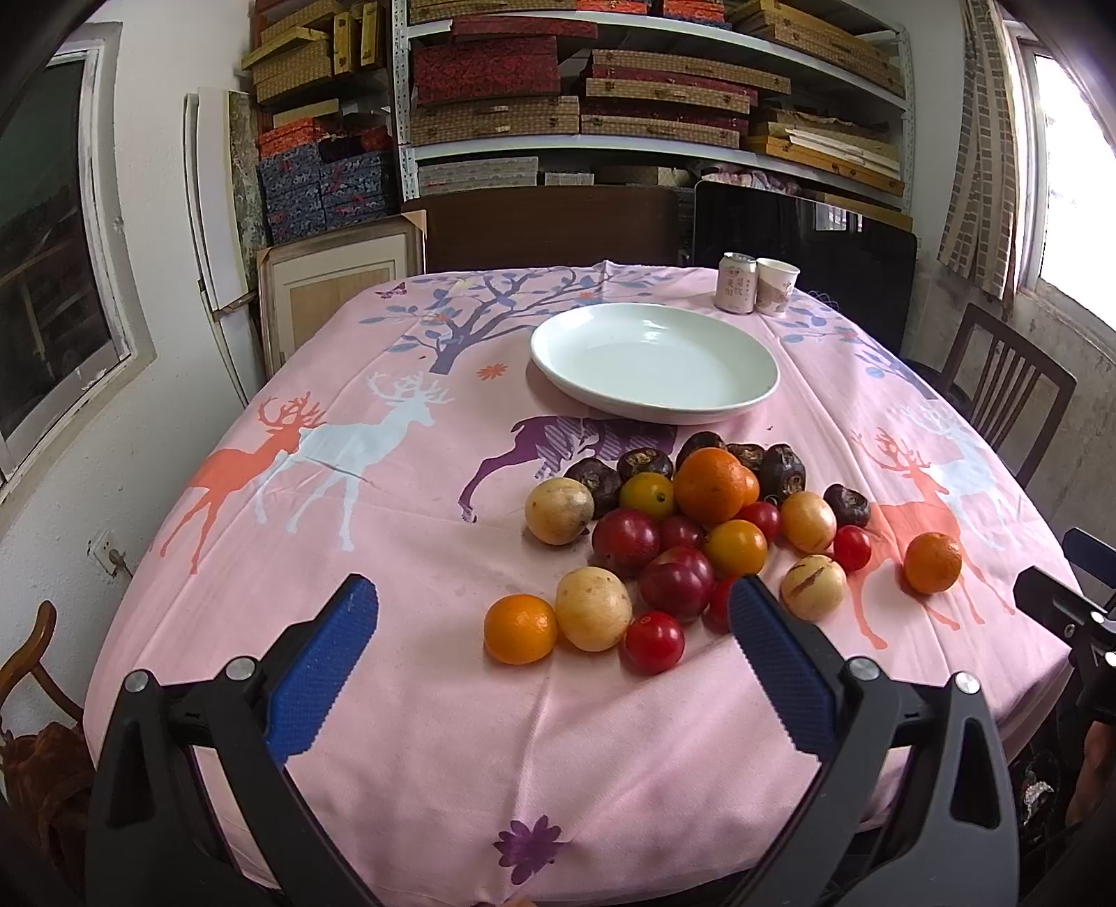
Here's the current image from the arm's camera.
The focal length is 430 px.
The range from the camera to the small orange is 0.189m.
A string stretched from the small orange @ (520, 628) to the empty white plate @ (559, 349) would measure 0.328m.
To fit around the small orange, the fingers should spread 0.036m.
